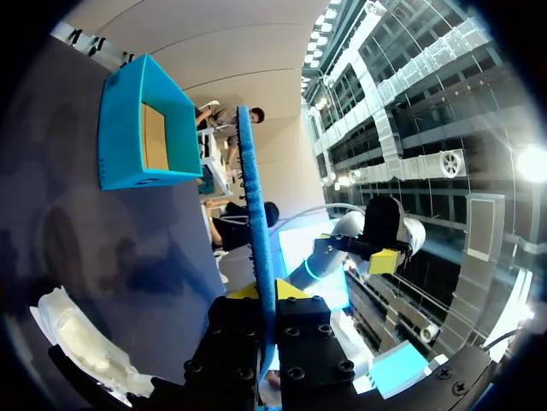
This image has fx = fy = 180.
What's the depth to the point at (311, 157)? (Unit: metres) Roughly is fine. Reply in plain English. I'd estimate 2.4 m.
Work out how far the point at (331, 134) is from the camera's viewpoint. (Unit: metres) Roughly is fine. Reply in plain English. The camera is 6.0 m from the point at (331, 134).
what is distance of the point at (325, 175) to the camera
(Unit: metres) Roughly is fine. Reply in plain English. Estimated at 7.0 m.
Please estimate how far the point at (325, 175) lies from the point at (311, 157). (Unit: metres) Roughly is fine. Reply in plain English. Best guess: 4.9 m.
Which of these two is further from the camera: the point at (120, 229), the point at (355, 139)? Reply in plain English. That would be the point at (355, 139).
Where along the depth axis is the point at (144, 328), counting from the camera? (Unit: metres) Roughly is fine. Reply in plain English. Depth: 0.3 m.
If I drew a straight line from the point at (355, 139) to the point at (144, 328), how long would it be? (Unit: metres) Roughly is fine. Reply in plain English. About 6.4 m, straight-line.
